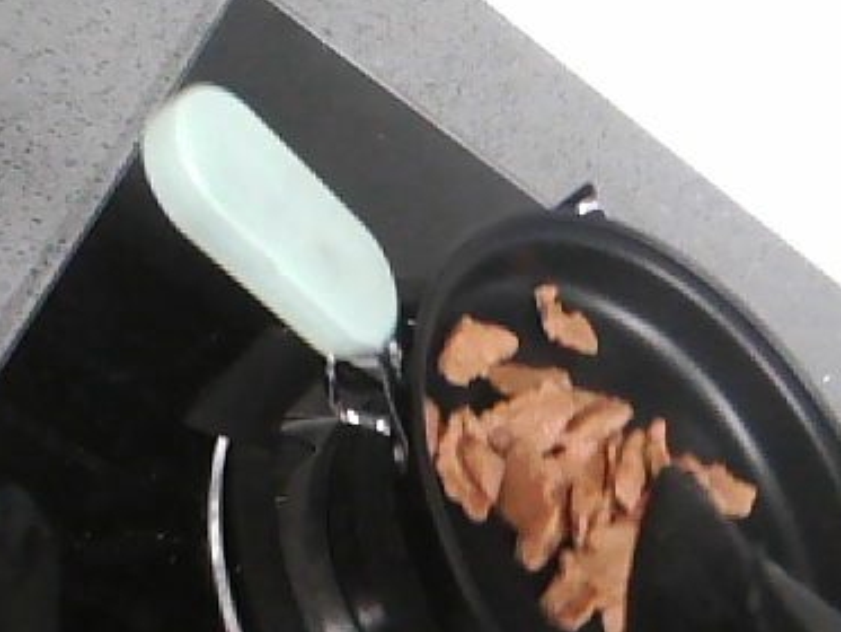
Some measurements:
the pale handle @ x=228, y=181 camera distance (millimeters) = 202
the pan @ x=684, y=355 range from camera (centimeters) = 34.8
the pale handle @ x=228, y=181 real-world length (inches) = 2.6
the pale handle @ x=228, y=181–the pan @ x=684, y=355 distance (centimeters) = 19.5
